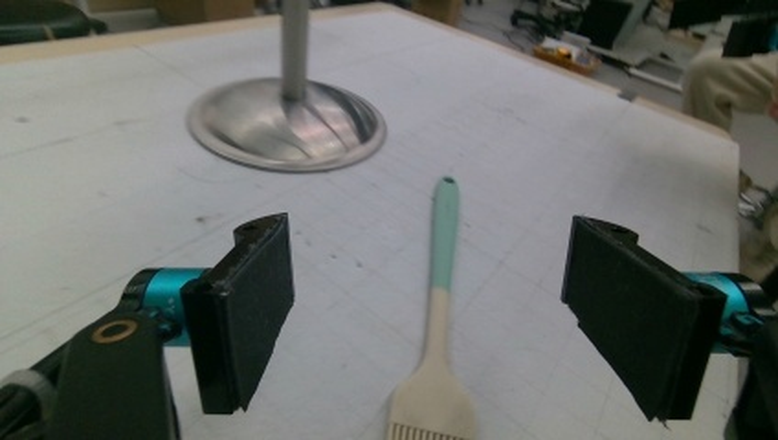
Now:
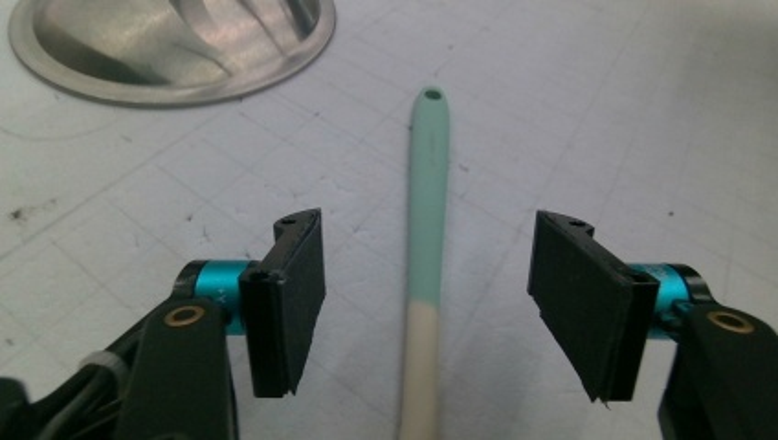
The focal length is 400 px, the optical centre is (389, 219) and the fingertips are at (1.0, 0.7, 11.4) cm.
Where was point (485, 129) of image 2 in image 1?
[482, 204]
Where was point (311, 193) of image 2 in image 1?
[371, 228]
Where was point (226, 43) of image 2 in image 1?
[310, 138]
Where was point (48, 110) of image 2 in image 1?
[213, 166]
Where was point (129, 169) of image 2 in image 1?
[261, 203]
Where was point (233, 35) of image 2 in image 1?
[315, 135]
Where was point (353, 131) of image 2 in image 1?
[397, 197]
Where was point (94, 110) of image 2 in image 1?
[239, 169]
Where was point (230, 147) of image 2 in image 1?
[320, 198]
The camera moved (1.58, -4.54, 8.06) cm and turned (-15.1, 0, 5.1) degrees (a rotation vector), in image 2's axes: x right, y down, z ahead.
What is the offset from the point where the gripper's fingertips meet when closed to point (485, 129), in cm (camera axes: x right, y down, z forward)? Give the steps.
Same point in image 1: (482, 204)
Lens distortion: small
With the camera's turn undone = (482, 204) rotated by (15.1, 0, -5.1) degrees = (480, 86)
Disparity in y = 86 - 129 = -43 px
Pixels from centre = 86 - 219 = -133 px
Depth = (focal length * move down - pixels from centre * move ahead) / disparity = (400 * (-4.54) - (-133) * 8.06) / (-43) = (-1816 - (-1071.98)) / (-43) = -744.02 / (-43) = 17.3 cm
Right of the camera = (x - centre x) * depth / focal length = (485 - 389) * 17.3 / 400 = 4.2 cm
Down from the camera = (y - centre y) * depth / focal length = (129 - 219) * 17.3 / 400 = -3.9 cm
Offset = (right, down, depth) - fingertips = (4.2, -3.9, 17.3) - (1.0, 0.7, 11.4) = (3.2, -4.6, 5.9) cm
Would the fingertips close on that exact spot? no
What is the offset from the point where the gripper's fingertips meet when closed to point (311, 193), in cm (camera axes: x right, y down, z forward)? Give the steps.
Same point in image 1: (371, 228)
Lens distortion: small
With the camera's turn undone = (371, 228) rotated by (15.1, 0, -5.1) degrees = (367, 122)
Disparity in y = 122 - 193 = -71 px
Pixels from centre = 122 - 219 = -97 px
Depth = (focal length * move down - pixels from centre * move ahead) / disparity = (400 * (-4.54) - (-97) * 8.06) / (-71) = (-1816 - (-781.82)) / (-71) = -1034.18 / (-71) = 14.6 cm
Right of the camera = (x - centre x) * depth / focal length = (311 - 389) * 14.6 / 400 = -2.8 cm
Down from the camera = (y - centre y) * depth / focal length = (193 - 219) * 14.6 / 400 = -0.9 cm
Offset = (right, down, depth) - fingertips = (-2.8, -0.9, 14.6) - (1.0, 0.7, 11.4) = (-3.8, -1.6, 3.2) cm
Would the fingertips close on that exact spot? no
